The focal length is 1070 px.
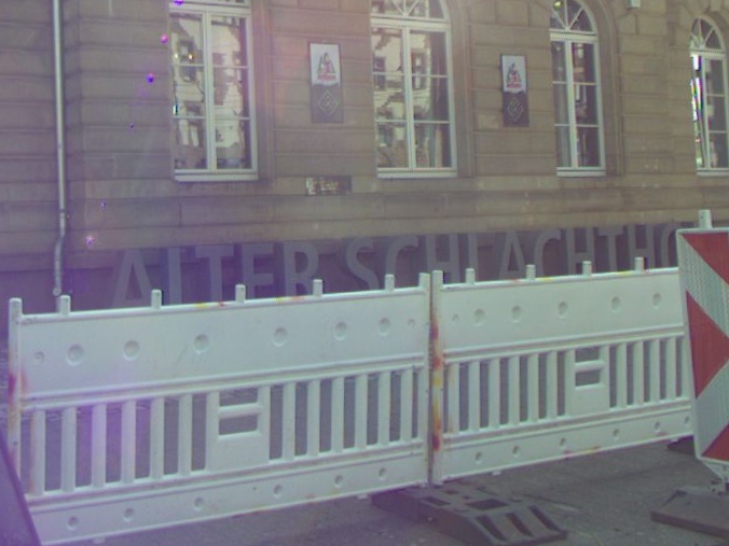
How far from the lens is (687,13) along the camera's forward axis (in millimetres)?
19436

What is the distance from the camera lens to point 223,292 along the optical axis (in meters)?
12.3

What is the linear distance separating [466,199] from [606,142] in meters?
3.42

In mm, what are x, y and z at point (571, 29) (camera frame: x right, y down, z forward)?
(3067, -3601, 17227)

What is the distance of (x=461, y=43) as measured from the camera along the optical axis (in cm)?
1563

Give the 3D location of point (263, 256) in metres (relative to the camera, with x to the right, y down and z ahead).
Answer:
(-1.24, -0.18, 13.28)

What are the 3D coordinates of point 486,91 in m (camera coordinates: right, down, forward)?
(1.67, -2.48, 15.72)

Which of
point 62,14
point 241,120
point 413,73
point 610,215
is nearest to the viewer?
point 62,14

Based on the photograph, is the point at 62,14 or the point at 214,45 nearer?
the point at 62,14

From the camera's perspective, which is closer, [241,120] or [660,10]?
[241,120]

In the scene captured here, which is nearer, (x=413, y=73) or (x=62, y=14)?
(x=62, y=14)

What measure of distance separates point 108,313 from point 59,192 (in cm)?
162

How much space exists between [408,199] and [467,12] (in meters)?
2.85

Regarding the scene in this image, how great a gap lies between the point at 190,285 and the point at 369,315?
2.07 m

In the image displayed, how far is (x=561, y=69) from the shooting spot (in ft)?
58.9

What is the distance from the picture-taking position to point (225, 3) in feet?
43.2

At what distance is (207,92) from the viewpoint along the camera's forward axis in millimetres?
13037

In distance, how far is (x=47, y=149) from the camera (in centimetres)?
1188

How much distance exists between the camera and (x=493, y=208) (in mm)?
15871

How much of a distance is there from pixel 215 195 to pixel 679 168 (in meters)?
9.44

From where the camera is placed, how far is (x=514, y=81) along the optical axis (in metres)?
16.0

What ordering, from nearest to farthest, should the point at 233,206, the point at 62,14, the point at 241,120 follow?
the point at 62,14 < the point at 233,206 < the point at 241,120

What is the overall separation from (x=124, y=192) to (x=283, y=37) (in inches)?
116
